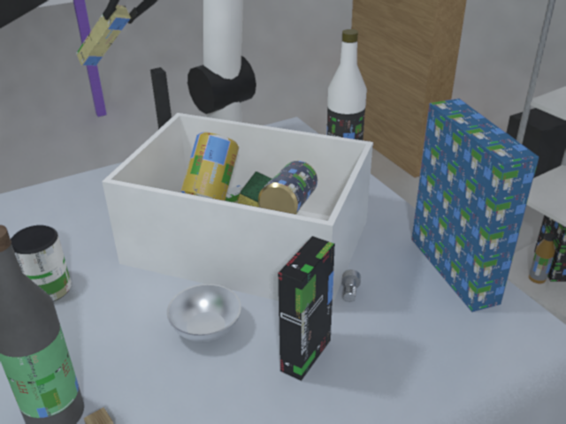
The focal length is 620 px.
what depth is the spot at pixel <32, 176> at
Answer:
Its depth is about 276.9cm.
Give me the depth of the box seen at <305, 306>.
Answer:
80.0cm from the camera.
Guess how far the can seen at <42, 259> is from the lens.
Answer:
95.7cm from the camera.
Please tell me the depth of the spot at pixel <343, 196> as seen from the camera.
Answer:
Looks like 94.6cm.
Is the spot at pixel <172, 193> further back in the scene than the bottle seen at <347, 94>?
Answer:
No.
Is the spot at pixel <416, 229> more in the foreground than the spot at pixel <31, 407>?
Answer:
No.
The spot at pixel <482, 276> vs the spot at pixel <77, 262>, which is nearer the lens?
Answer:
That's the spot at pixel <482, 276>.
